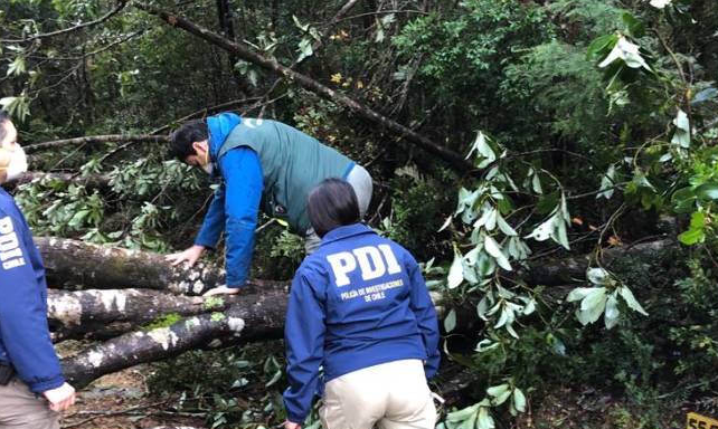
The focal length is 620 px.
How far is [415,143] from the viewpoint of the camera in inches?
178

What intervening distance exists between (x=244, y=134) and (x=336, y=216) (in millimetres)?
878

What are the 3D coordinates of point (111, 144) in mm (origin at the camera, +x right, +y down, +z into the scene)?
(-2377, -669, 5896)

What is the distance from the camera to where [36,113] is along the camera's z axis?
28.0 ft

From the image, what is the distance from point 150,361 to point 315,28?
9.48ft

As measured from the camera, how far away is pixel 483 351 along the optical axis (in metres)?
3.08

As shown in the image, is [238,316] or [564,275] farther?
[564,275]

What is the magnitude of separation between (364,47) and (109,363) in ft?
10.6

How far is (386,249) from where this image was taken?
8.25 feet

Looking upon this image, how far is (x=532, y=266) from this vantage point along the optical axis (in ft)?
12.8

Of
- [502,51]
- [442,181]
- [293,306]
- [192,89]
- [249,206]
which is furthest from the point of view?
[192,89]

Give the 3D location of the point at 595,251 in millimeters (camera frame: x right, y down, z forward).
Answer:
(1194, 190, 3128)

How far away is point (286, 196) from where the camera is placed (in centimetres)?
327

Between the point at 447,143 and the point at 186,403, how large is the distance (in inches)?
102

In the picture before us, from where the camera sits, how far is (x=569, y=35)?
140 inches

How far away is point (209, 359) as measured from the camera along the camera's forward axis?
4282 mm

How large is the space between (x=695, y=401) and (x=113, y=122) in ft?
21.3

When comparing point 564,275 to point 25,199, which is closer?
point 564,275

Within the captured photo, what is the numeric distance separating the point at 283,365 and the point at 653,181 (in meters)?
2.41

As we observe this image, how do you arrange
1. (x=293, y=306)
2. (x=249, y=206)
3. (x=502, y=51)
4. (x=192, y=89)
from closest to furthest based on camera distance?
1. (x=293, y=306)
2. (x=249, y=206)
3. (x=502, y=51)
4. (x=192, y=89)

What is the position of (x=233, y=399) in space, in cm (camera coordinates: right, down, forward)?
(-80, 118, 391)

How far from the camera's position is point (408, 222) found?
166 inches

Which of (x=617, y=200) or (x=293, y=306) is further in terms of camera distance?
(x=617, y=200)
